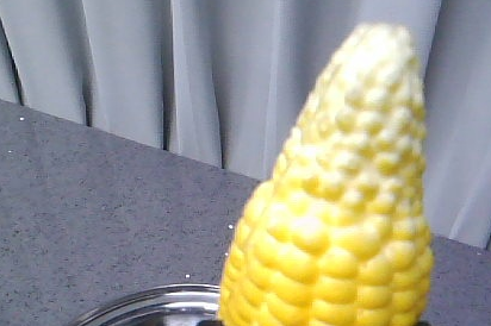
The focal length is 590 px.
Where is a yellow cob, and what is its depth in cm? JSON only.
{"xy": [324, 286], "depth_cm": 9.8}
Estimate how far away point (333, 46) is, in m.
0.65
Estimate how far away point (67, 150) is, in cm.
78.9
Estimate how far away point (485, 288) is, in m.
0.67
